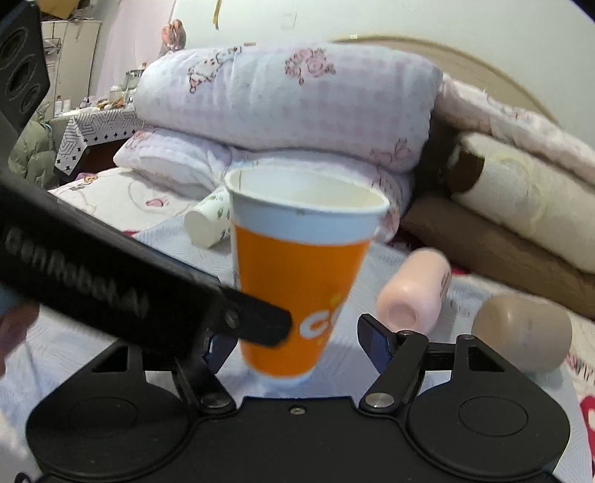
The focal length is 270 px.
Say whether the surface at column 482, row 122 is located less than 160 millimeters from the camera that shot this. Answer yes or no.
No.

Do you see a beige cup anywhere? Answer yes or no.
Yes.

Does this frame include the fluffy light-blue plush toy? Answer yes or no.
No.

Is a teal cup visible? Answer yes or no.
No.

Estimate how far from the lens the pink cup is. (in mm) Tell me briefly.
Estimated at 222 millimeters.

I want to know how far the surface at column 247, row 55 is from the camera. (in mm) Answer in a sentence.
That's 383 millimeters.

